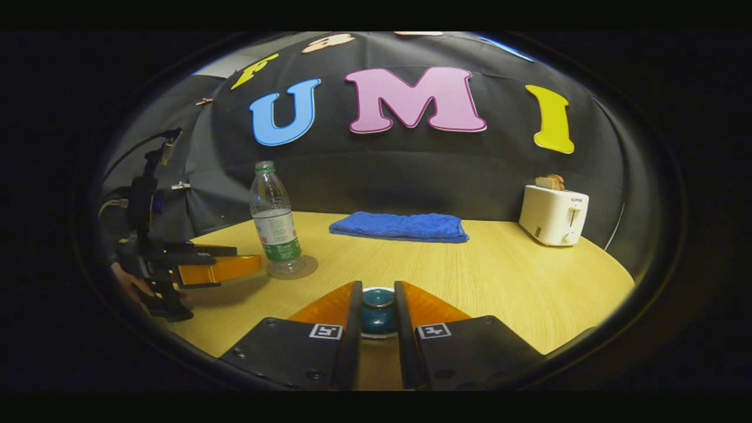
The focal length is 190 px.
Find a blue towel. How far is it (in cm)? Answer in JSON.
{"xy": [426, 228], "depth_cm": 46.0}
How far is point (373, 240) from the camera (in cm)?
44.6
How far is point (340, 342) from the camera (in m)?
0.060
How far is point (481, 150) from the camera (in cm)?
44.4
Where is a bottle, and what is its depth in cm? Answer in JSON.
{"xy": [270, 200], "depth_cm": 24.9}
